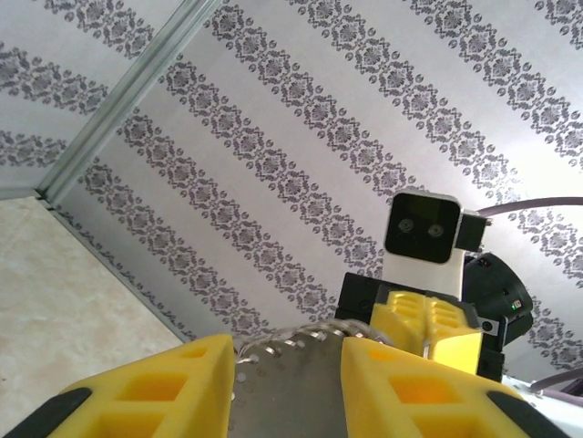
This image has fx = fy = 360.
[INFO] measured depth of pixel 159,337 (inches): 24.4
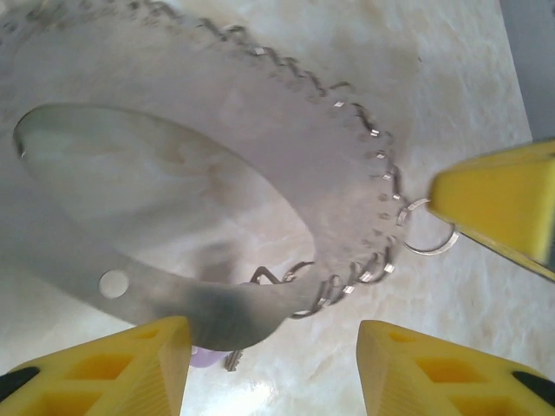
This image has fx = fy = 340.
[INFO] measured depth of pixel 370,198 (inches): 5.3
